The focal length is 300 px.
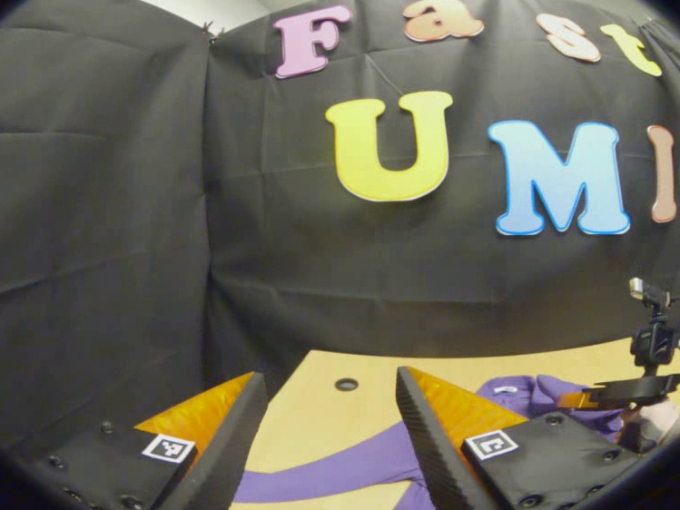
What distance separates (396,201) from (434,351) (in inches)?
20.58

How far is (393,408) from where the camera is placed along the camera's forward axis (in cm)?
57.3

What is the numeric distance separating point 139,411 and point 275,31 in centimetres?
176.4

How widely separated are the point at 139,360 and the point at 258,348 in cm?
50.3

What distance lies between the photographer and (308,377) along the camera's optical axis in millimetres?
723

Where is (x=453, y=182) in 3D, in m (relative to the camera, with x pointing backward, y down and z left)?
(-0.732, -0.222, -0.314)

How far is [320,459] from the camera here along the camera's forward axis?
422 millimetres

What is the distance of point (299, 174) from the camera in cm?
93.4

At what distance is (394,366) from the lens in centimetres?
75.0

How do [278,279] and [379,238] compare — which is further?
[278,279]

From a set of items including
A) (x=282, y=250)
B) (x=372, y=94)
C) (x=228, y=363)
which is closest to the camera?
(x=372, y=94)

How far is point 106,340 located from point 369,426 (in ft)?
2.58

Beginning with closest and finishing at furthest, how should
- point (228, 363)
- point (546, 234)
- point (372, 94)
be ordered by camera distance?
point (546, 234) < point (372, 94) < point (228, 363)

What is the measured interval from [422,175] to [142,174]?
3.090 ft

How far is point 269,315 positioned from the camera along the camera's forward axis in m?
1.06

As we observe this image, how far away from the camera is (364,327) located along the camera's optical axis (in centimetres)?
89.5

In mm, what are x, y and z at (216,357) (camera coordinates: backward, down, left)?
(-1185, 551, 567)

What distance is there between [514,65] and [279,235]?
40.65 inches

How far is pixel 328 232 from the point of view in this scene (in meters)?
0.91

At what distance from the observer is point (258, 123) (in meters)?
0.97

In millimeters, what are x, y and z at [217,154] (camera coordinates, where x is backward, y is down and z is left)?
(-1065, -472, 510)

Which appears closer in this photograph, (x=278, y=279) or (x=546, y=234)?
(x=546, y=234)
